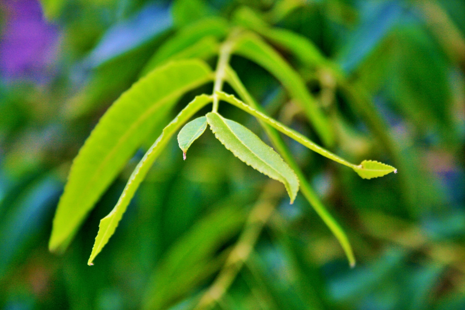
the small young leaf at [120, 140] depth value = 16 cm
